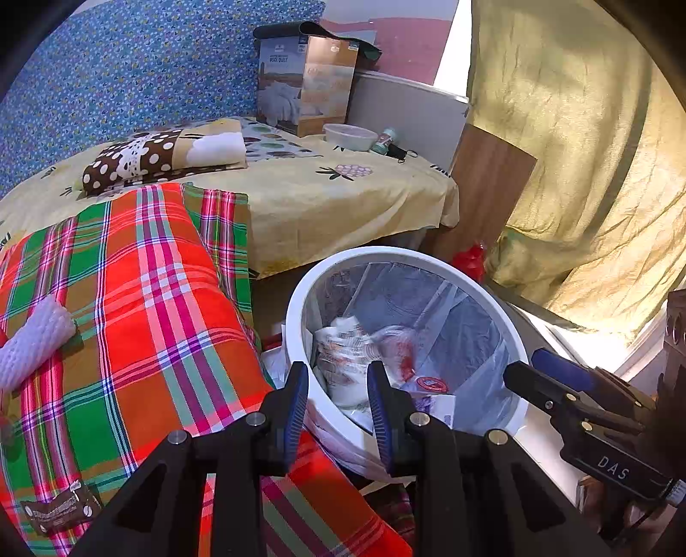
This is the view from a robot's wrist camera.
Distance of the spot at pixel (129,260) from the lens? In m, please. 0.192 m.
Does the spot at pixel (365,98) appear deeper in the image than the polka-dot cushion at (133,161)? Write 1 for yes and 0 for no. 1
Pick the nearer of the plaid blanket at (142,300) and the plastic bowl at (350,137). The plaid blanket.
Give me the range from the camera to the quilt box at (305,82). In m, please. 0.798 m.
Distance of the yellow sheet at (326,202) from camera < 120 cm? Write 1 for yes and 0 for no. 1
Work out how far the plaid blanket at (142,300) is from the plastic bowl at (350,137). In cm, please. 99.3 cm.
